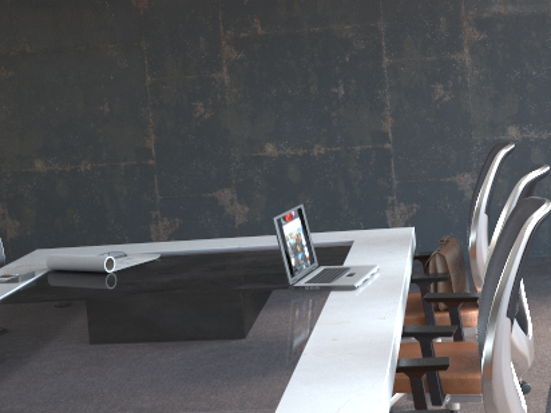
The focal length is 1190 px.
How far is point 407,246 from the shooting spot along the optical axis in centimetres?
523

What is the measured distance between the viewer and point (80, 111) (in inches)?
356

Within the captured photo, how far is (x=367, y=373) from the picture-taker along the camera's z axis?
130 inches

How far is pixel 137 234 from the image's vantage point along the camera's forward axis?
9.13 meters

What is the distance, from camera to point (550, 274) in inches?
317

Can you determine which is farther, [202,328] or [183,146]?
[183,146]

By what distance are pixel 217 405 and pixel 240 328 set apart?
2.79 feet

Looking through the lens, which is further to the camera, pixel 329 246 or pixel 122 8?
pixel 122 8

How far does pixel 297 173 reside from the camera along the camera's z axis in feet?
29.2

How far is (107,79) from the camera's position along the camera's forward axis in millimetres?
8992

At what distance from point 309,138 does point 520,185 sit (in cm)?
481

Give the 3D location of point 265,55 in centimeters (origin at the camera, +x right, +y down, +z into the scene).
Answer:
(-8, -113, 879)

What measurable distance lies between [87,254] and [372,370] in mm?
2707

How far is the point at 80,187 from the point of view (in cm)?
914

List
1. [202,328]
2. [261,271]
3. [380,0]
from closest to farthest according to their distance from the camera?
[202,328] → [261,271] → [380,0]

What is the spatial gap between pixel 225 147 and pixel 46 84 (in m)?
1.47

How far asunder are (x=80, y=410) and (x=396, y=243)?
240cm

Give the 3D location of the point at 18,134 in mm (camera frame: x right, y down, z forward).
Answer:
(-1979, -559, 9155)

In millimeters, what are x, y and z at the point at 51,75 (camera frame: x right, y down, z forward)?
(-1712, -1003, 9051)

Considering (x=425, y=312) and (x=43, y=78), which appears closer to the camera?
(x=425, y=312)

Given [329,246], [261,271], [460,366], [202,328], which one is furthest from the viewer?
[329,246]

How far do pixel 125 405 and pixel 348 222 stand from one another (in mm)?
5762

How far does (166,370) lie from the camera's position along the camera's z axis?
11.6 ft
